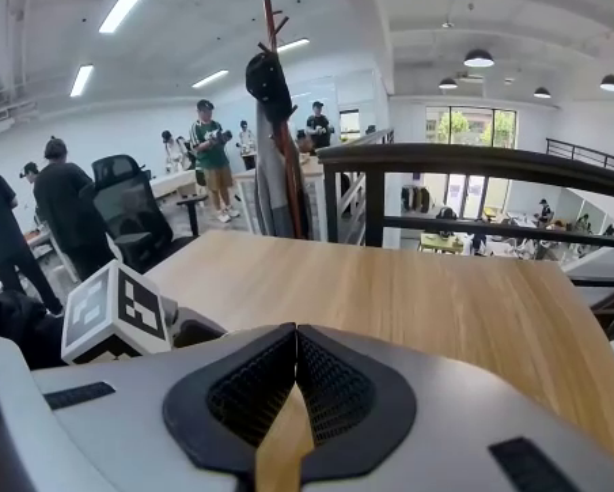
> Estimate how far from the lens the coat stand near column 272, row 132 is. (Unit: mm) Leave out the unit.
804
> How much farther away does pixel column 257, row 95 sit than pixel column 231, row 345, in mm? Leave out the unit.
587
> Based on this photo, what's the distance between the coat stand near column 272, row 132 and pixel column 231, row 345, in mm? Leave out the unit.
910
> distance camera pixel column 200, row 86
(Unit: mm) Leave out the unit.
3930
